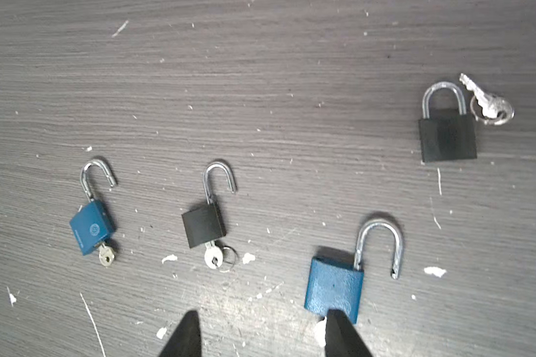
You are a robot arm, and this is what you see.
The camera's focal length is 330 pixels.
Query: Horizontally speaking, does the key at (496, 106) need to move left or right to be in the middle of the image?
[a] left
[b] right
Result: a
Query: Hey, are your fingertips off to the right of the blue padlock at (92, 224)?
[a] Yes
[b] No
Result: a
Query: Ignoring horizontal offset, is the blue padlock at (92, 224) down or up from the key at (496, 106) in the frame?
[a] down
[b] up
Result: a
